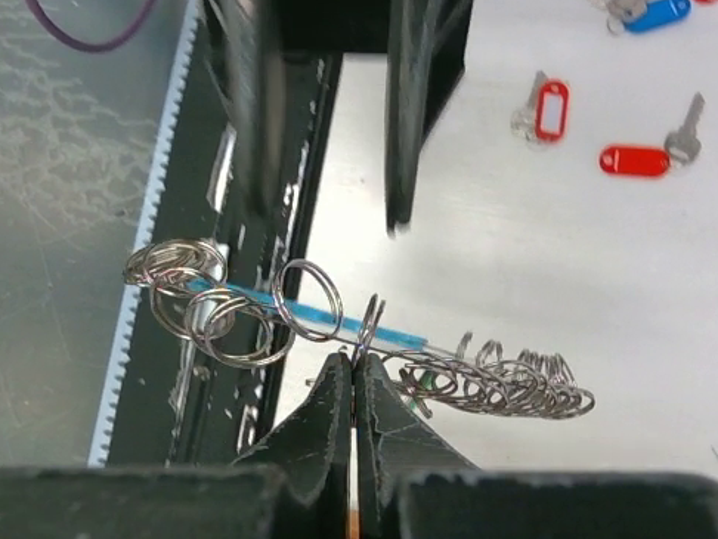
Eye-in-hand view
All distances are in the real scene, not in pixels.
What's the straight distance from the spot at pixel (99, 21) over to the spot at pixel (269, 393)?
35.5 centimetres
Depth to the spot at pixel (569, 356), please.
40.4 centimetres
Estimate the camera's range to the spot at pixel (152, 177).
47.4 centimetres
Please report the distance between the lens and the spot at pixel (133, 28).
50.0 centimetres
